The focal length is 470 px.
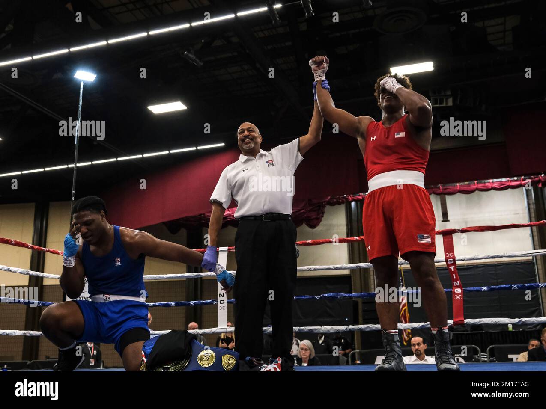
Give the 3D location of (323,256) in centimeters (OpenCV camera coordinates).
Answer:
(106, 110, 995)

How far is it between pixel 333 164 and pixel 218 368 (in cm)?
510

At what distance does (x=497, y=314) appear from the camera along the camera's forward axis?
844cm

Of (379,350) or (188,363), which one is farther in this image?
(379,350)

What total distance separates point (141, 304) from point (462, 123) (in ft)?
18.4

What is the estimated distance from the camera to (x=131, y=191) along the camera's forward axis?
8846mm

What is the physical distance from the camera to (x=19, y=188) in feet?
32.9

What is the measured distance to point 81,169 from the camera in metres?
9.19

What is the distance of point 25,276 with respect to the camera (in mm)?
10300

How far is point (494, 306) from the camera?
8.46m

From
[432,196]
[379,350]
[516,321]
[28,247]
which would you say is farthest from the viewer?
[432,196]

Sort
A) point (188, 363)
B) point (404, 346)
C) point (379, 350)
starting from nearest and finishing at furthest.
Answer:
point (188, 363) → point (379, 350) → point (404, 346)

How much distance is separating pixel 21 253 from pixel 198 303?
8.05 m

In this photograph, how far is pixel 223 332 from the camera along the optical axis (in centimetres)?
368

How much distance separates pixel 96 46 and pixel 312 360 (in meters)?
4.26

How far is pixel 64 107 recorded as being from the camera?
850cm

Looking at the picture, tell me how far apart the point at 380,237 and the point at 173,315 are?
855 centimetres

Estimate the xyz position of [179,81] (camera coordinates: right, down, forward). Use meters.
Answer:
(-1.37, -1.79, 6.87)

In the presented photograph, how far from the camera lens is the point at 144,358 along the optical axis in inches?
87.5

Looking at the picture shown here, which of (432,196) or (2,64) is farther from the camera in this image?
(432,196)

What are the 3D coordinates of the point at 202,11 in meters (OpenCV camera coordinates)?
(-0.74, -2.04, 4.97)

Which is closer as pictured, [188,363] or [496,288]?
[188,363]

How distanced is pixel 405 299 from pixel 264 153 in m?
5.66
